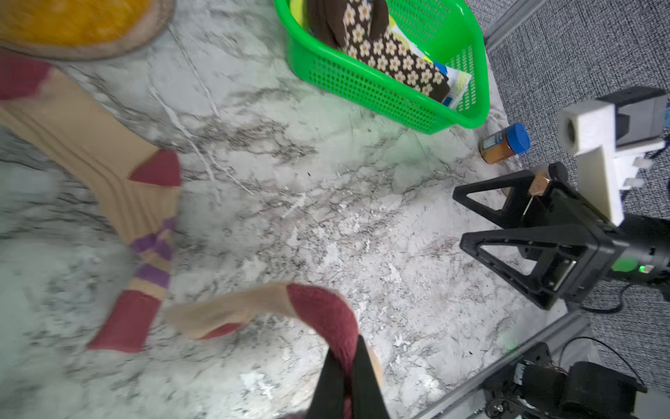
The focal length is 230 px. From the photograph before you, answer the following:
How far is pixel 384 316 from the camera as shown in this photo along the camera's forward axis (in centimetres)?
34.8

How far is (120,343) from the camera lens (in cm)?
21.2

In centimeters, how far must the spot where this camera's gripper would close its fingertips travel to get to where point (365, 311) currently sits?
25.8

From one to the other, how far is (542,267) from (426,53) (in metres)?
0.505

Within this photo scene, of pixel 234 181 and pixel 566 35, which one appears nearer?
pixel 234 181

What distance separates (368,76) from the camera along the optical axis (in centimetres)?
32.3

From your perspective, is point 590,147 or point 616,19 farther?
point 616,19

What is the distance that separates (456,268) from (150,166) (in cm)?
47.4

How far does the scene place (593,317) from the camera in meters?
0.570

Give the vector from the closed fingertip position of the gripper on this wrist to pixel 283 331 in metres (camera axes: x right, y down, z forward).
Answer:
(-0.073, 0.085, 0.193)

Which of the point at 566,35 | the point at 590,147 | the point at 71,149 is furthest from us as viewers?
the point at 566,35

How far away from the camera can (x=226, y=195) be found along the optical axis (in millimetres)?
296

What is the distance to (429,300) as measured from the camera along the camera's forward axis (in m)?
0.388

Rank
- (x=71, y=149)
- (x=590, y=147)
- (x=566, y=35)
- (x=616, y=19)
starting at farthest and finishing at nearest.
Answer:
(x=566, y=35), (x=616, y=19), (x=71, y=149), (x=590, y=147)

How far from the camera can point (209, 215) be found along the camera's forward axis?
0.283 meters

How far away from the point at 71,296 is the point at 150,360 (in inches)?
3.61

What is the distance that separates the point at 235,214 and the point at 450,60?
0.519 meters

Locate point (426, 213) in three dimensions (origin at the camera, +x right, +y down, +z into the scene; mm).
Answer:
(154, 0, 428)

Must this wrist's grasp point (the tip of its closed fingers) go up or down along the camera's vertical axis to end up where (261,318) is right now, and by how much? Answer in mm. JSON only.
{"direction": "down", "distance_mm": 68}

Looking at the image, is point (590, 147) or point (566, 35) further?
point (566, 35)

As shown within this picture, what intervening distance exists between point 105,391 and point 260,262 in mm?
170

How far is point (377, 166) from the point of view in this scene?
15.92 inches

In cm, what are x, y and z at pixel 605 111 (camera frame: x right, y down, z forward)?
(18.0, -6.6, 16.0)

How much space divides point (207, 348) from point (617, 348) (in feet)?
2.769

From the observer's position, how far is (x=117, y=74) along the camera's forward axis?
0.276m

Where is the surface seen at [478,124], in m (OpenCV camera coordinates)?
(0.231, -0.142, 0.399)

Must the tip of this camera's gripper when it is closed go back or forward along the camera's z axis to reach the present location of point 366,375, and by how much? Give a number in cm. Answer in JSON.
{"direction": "back", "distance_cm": 2.6}
